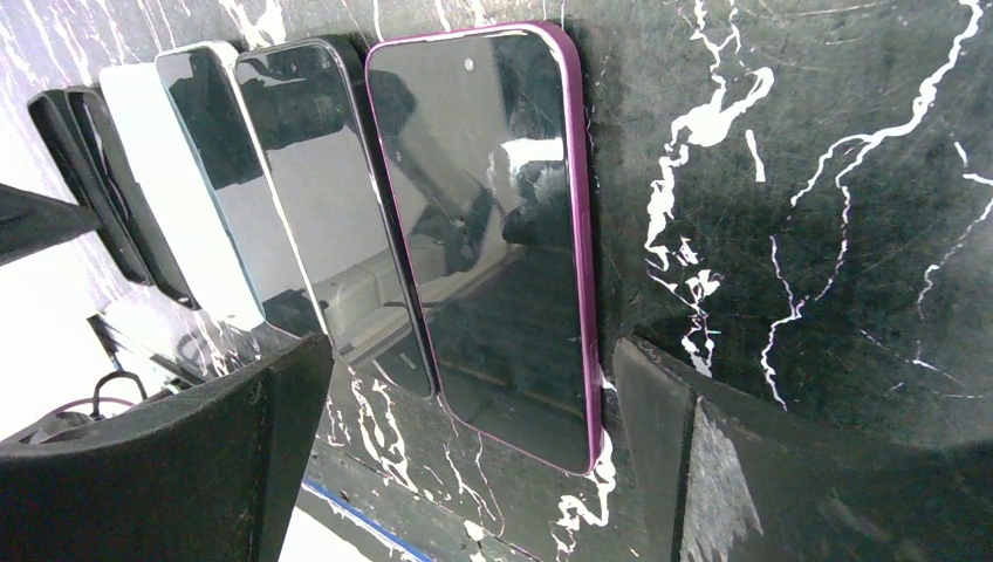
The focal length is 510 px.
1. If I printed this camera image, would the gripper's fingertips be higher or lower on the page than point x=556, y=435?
Higher
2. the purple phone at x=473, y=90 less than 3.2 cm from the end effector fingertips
No
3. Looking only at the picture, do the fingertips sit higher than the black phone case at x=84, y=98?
No
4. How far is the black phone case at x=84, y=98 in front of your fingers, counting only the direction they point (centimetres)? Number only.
22.8
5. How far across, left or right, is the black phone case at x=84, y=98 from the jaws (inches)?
10.3 left
